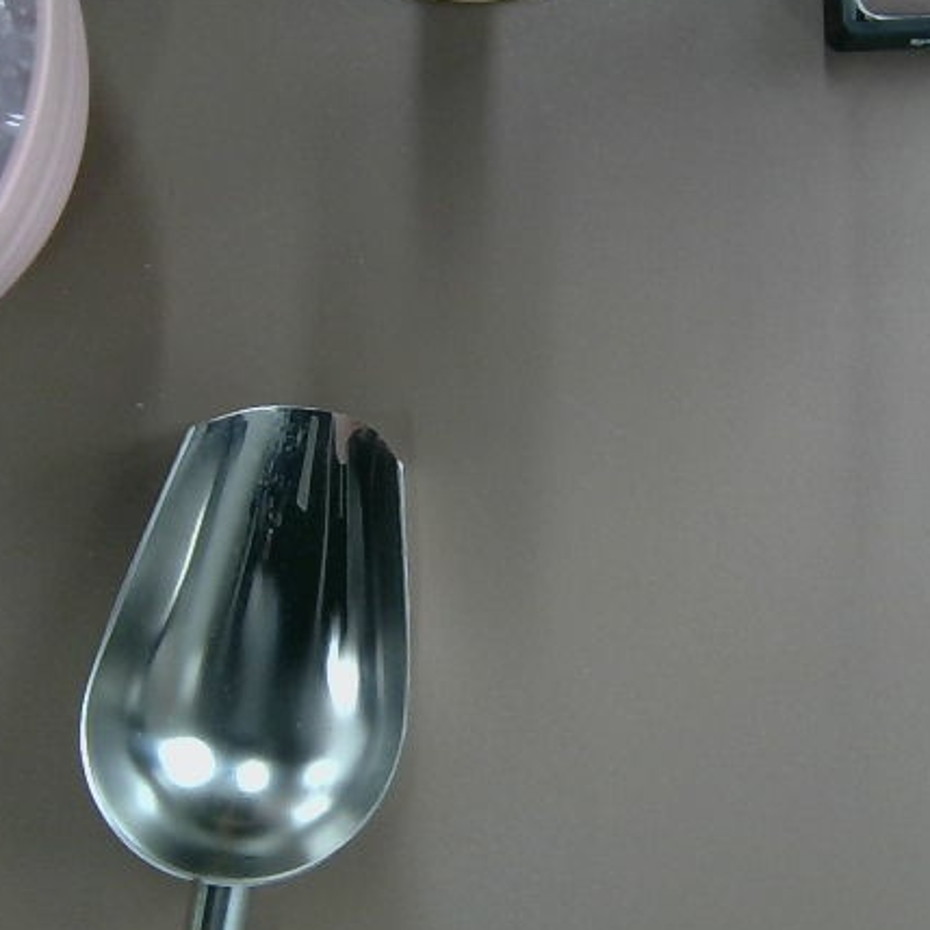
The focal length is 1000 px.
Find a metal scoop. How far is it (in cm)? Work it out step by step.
Position in the image: (246, 694)
Edges: (187, 876), (350, 418)
Span in pixels = sqrt((350 - 187)^2 + (876 - 418)^2) = 486 px
Physical span ≈ 15.0 cm
Depth = focal length * physical span / span in pixels = 1000 * 15.0 / 486 = 30.9 cm
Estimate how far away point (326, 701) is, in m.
0.322
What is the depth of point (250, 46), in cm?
34.1
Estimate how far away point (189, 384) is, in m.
0.343
